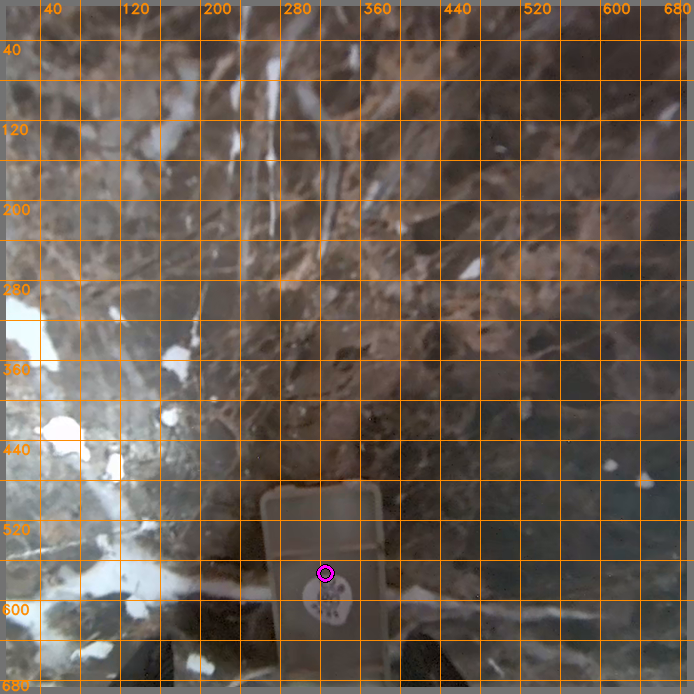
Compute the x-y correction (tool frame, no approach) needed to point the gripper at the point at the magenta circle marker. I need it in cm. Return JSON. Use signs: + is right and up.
{"right_cm": 1.0, "up_cm": 1.2}
